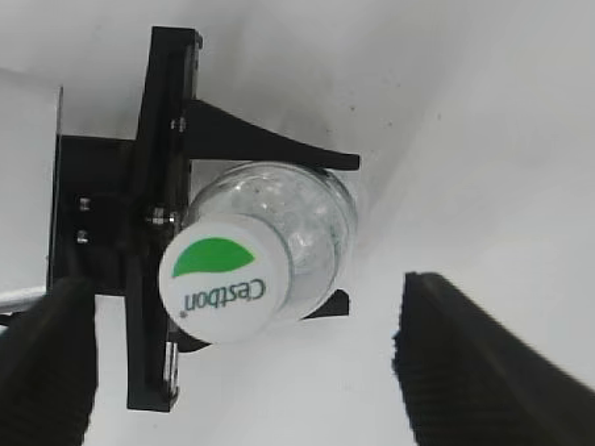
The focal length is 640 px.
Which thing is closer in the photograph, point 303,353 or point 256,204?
point 256,204

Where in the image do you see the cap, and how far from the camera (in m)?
(224, 279), 0.154 m

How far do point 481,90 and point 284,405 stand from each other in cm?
18.6

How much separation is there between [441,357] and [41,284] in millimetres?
129

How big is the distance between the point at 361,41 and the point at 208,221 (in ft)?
0.613

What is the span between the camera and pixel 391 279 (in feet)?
1.068

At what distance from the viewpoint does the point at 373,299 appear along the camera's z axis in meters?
0.328

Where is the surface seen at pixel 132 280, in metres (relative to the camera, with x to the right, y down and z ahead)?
(-0.064, 0.022, 0.248)

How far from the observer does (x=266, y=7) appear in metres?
0.317

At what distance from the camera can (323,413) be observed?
0.339 metres

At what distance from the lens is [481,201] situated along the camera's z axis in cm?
31.4

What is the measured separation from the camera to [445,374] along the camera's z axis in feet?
0.327

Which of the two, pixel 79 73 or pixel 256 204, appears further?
pixel 79 73

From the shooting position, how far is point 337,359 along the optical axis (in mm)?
334

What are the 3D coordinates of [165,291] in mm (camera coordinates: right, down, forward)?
(-32, 17, 157)

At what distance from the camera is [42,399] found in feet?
0.304

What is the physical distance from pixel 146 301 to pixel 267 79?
0.429ft

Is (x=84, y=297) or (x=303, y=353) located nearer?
(x=84, y=297)
